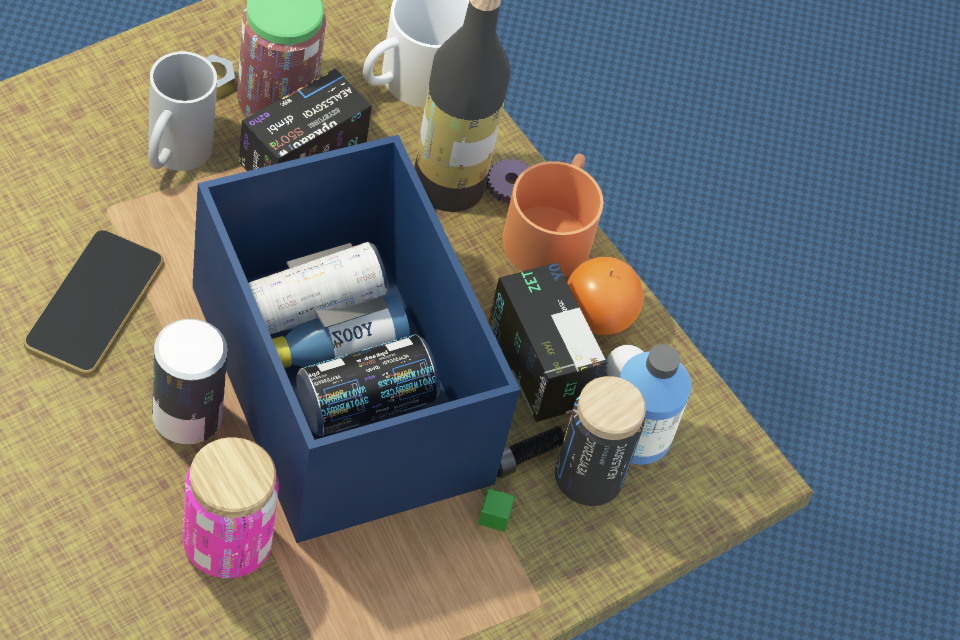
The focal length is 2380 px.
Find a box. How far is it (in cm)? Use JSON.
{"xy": [545, 339], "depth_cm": 226.0}
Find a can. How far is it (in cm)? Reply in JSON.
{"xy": [189, 381], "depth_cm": 213.9}
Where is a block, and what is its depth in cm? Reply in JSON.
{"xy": [496, 510], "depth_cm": 220.8}
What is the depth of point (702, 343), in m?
3.41
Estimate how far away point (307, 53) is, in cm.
236.6
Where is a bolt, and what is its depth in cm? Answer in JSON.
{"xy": [529, 449], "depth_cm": 225.4}
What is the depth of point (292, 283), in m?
2.24
